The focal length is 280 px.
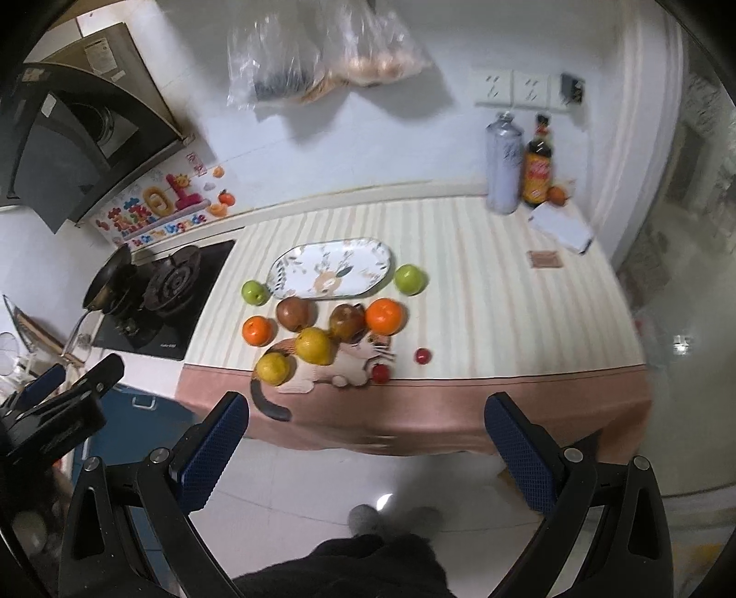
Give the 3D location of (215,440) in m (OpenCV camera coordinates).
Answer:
(-0.054, 0.046, 0.085)

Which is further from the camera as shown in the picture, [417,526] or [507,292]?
[417,526]

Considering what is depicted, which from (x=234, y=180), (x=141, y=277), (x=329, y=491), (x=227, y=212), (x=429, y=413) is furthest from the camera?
(x=329, y=491)

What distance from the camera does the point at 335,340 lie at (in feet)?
1.73

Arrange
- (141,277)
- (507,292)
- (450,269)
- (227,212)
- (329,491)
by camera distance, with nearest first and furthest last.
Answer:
1. (507,292)
2. (450,269)
3. (227,212)
4. (141,277)
5. (329,491)

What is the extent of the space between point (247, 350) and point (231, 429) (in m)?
0.51

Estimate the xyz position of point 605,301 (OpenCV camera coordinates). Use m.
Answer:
(0.488, -0.024, 0.428)

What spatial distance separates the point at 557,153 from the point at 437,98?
0.33 meters

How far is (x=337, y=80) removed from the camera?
1.400ft

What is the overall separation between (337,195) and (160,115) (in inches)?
21.67

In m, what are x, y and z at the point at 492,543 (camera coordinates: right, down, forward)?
(0.510, 0.928, 0.779)

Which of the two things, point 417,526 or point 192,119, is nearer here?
point 192,119

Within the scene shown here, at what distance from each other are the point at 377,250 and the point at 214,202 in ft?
1.89

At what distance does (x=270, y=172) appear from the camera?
673 millimetres

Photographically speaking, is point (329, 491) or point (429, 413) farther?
point (329, 491)

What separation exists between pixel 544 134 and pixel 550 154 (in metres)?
0.05

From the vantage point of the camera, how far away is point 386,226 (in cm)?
66.6

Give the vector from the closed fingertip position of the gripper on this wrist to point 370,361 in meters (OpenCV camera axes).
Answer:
(0.007, 0.047, 0.358)

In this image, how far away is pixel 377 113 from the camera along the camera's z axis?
51.9cm

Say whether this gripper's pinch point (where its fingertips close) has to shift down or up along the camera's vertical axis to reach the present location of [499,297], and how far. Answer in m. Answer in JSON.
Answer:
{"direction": "up", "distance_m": 0.066}

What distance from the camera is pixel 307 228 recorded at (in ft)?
2.41

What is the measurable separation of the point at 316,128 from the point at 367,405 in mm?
607

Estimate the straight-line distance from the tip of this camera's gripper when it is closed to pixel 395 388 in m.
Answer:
0.34

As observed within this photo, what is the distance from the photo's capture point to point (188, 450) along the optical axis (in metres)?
0.07

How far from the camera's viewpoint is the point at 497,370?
0.42m

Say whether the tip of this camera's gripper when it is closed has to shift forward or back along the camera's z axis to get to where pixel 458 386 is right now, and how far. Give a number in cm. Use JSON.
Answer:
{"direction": "forward", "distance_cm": 29.9}

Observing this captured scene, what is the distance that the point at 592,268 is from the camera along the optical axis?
1.549 ft
